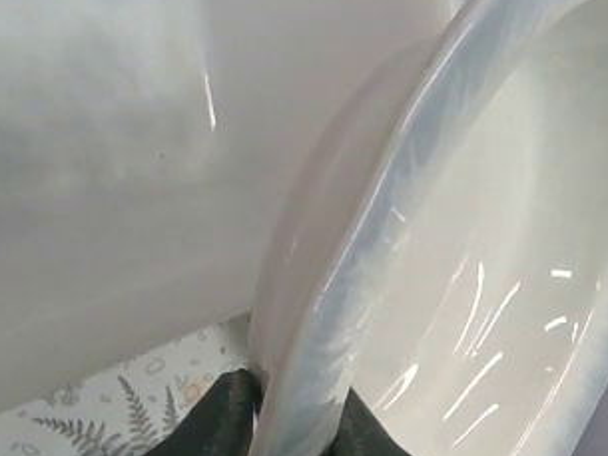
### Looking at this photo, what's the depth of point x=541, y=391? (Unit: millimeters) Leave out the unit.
210

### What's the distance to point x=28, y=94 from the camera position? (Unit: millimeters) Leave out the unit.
316

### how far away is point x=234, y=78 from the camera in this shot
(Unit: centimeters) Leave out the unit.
38.0

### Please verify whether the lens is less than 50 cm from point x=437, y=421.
yes

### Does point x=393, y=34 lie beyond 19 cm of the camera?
yes

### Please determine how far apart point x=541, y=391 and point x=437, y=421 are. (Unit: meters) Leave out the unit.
0.032

